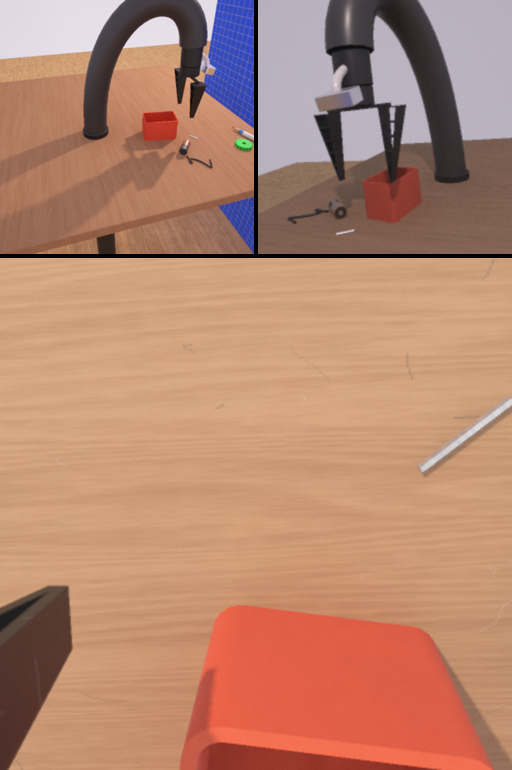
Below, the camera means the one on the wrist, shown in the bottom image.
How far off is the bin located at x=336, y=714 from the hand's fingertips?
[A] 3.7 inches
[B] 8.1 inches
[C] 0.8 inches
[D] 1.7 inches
D
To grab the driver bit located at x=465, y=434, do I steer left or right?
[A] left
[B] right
B
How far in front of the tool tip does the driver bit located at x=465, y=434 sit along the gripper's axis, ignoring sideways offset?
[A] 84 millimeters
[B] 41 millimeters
A
